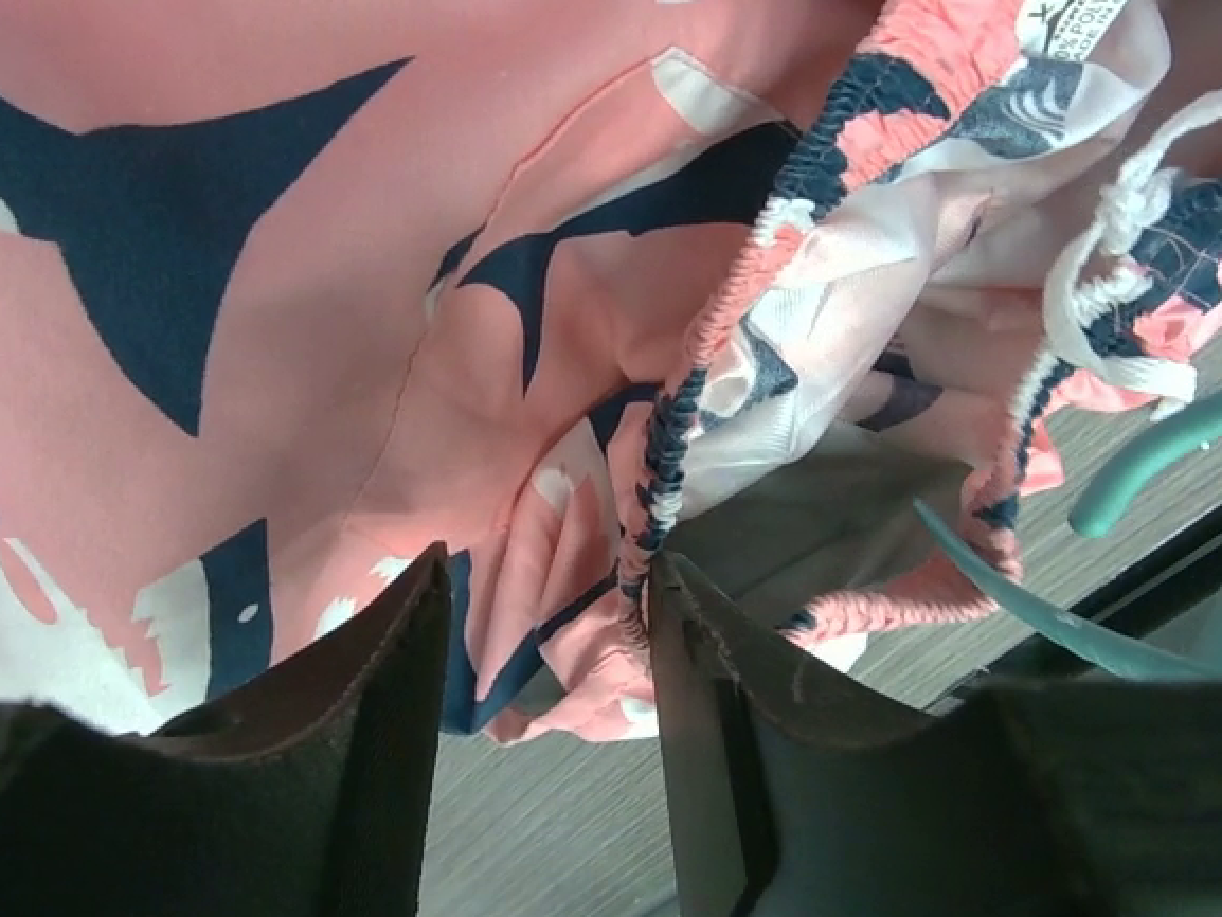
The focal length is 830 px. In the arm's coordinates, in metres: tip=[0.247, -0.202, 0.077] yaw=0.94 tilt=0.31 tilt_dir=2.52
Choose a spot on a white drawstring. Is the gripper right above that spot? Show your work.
White drawstring: pixel (1131, 204)
Going straight down, the gripper lands at: (558, 511)
Error right in the picture ≈ 0.094 m
Error up in the picture ≈ 0.058 m
Picture right, in the arm's axes = (cos(yaw), sin(yaw)) = (cos(0.94), sin(0.94)) = (0.590, 0.808)
Picture up, in the arm's axes = (-sin(yaw), cos(yaw)) = (-0.808, 0.590)
Move = error right × picture right + error up × picture up = 0.094 × (0.590, 0.808) + 0.058 × (-0.808, 0.590) = (0.009, 0.110) m
New position = tip + move = (0.247, -0.202) + (0.009, 0.110) = (0.256, -0.092) m
Distance to move = √(0.009² + 0.110²) = 0.110 m
Lined up (within 0.02 m)? 0.110 ≥ 0.02, so no
